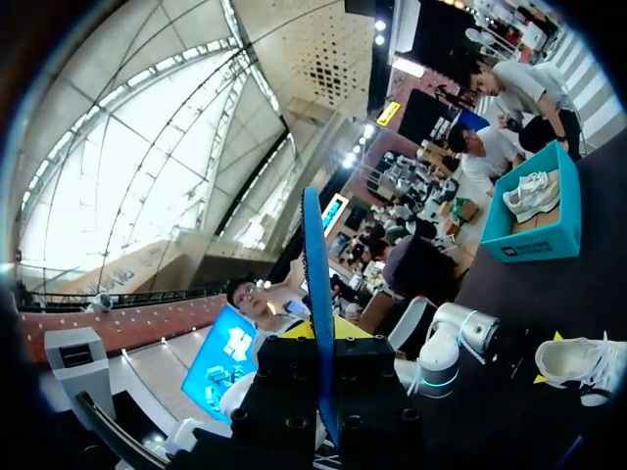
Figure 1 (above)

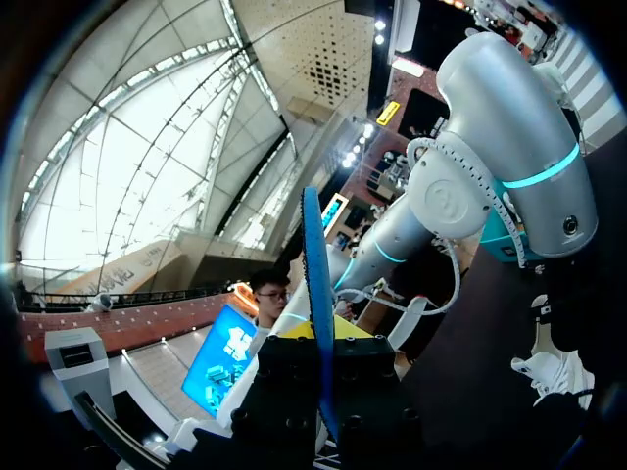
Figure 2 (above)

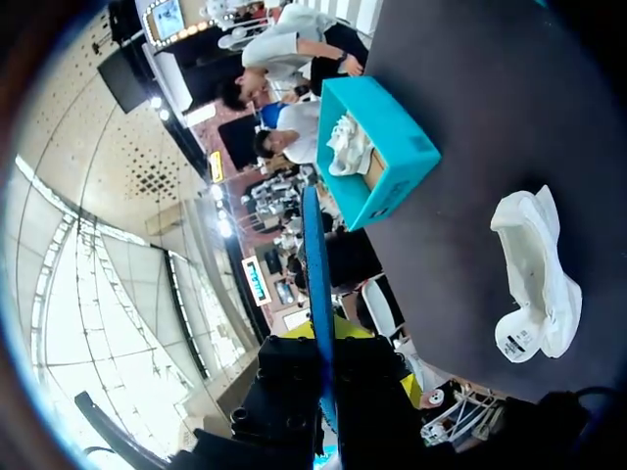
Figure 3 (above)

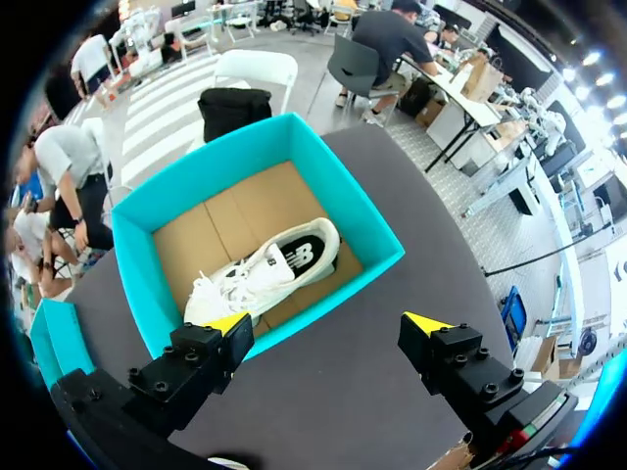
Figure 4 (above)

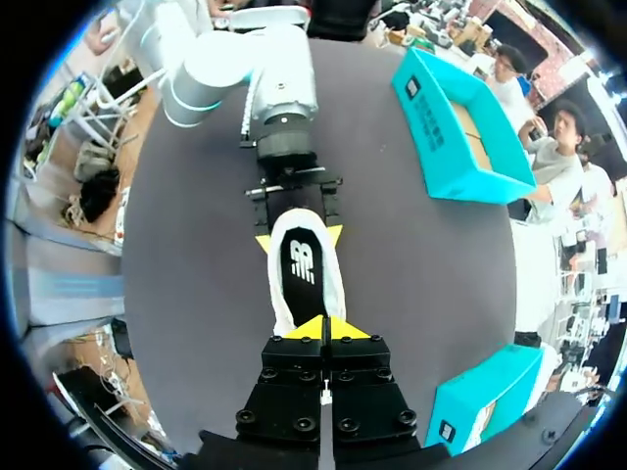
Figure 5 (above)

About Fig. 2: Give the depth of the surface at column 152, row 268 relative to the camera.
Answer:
Approximately 3.37m
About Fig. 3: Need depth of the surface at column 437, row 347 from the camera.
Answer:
Approximately 0.62m
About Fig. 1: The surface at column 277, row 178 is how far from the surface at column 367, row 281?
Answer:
Approximately 4.80m
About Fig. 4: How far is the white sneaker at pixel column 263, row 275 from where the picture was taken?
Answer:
Approximately 0.26m
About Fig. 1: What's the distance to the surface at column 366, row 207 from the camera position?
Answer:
Approximately 7.18m
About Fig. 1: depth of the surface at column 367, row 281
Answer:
Approximately 3.39m
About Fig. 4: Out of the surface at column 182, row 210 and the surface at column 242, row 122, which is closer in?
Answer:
The surface at column 182, row 210
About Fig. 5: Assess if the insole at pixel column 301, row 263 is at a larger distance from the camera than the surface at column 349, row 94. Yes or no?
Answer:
No
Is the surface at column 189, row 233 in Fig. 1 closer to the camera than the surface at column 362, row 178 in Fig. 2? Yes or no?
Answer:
Yes
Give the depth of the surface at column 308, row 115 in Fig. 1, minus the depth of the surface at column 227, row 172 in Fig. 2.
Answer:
0.75m
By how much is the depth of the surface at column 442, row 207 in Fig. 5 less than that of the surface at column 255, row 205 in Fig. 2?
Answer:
5.84m
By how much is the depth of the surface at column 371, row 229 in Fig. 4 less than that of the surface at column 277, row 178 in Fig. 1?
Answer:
6.23m
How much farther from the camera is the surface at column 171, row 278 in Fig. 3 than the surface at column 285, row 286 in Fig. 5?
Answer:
4.55m
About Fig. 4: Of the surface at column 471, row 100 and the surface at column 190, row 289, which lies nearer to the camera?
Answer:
The surface at column 190, row 289
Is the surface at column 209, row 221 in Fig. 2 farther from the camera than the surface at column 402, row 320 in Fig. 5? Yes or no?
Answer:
Yes
